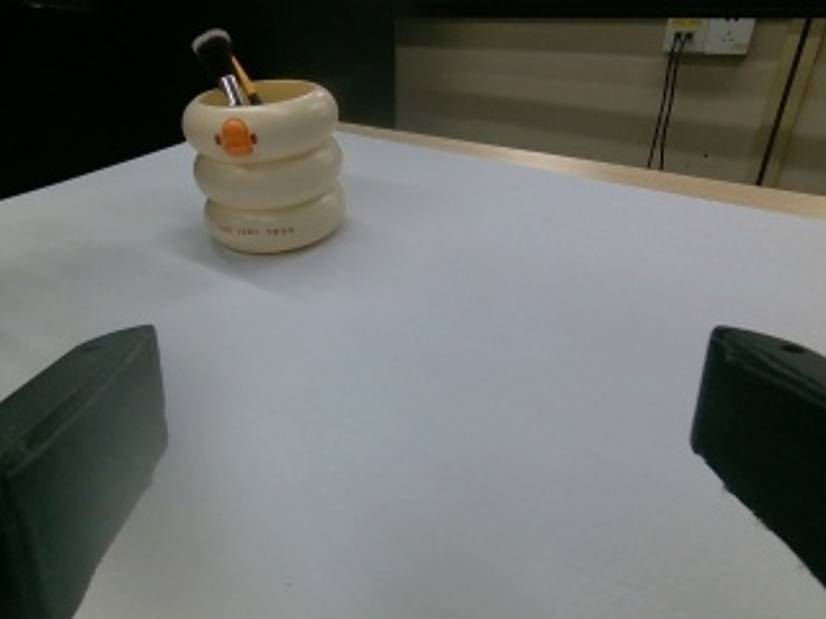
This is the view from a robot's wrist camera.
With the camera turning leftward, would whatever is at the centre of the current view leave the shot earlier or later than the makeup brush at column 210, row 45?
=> earlier
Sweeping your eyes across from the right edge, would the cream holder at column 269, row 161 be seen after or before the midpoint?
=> after
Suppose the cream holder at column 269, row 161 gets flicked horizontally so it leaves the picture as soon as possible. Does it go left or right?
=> left
